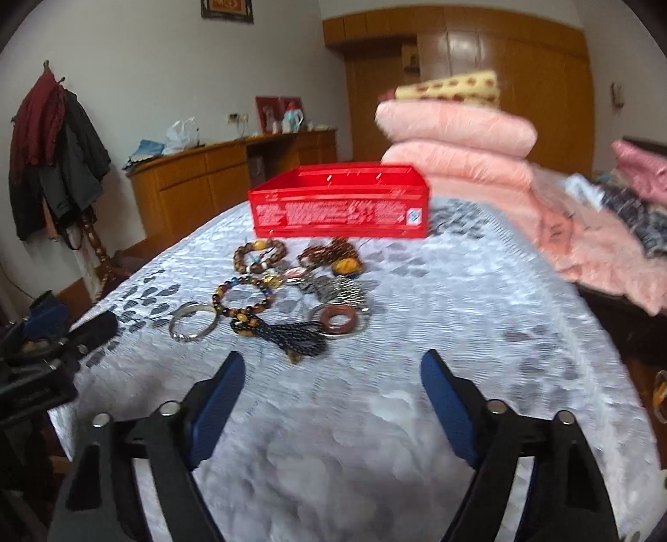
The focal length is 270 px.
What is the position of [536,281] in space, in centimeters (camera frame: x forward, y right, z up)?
(22.6, 21.5, -0.9)

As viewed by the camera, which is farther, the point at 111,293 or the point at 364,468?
the point at 111,293

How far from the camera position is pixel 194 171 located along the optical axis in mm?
1477

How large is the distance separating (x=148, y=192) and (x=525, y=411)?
189.7 centimetres

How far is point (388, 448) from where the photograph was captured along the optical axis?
111 millimetres

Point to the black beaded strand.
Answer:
[295, 337]

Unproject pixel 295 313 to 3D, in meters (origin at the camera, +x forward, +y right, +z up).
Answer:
(0.221, -0.032, -0.035)

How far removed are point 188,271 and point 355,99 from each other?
4.373m

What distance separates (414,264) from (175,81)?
92.75 inches

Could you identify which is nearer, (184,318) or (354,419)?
(354,419)

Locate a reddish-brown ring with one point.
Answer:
(341, 322)

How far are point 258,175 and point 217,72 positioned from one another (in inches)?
45.15

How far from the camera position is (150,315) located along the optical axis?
22.9 cm

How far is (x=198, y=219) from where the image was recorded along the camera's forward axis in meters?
1.595

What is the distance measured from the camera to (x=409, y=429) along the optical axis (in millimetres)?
120

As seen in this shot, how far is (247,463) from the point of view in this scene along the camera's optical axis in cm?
10.6

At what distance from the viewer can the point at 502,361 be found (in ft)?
0.489

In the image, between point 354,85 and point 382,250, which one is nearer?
point 382,250

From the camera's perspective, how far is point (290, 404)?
142 mm
